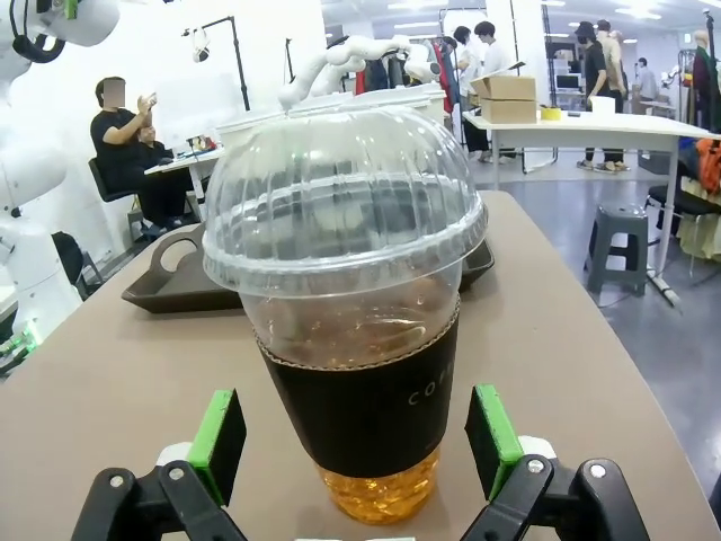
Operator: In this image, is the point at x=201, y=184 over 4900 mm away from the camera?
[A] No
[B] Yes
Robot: A
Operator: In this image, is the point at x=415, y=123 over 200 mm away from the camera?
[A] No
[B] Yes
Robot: A
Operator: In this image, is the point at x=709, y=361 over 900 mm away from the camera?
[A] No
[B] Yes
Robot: B
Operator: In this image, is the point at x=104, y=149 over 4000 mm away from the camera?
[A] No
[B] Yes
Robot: A
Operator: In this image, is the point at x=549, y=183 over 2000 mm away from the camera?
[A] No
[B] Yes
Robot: B
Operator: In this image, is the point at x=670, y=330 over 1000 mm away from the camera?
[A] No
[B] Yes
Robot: B
